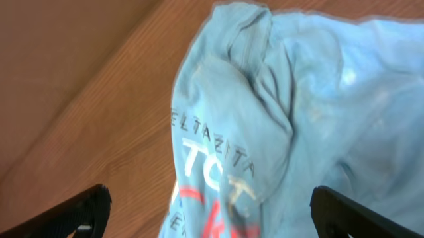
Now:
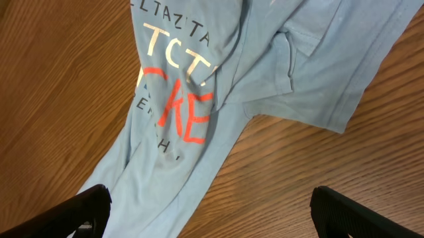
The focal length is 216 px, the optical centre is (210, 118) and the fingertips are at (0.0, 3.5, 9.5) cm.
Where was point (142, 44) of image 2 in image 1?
[179, 161]
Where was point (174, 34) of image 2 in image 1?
[214, 155]
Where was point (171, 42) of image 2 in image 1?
[210, 162]
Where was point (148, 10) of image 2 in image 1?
[188, 130]
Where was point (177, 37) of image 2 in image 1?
[217, 159]
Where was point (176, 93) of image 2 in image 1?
[215, 218]
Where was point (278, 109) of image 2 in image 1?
out of view
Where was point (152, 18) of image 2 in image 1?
[192, 136]
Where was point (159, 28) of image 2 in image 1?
[198, 146]
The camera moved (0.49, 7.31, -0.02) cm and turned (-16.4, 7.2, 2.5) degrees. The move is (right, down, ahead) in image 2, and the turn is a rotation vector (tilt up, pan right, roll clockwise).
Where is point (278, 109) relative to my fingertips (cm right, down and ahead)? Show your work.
In image 1: out of view, so can't triangulate
Estimated depth ≈ 22.4 cm
Right of the camera ≈ 7.2 cm
Down from the camera ≈ -0.9 cm
From the fingertips = (right, down, depth) - fingertips = (7.2, -0.9, 22.4) - (0.0, 3.5, 9.5) = (7.2, -4.4, 12.9) cm
If I closed now, would that point be between the fingertips? no
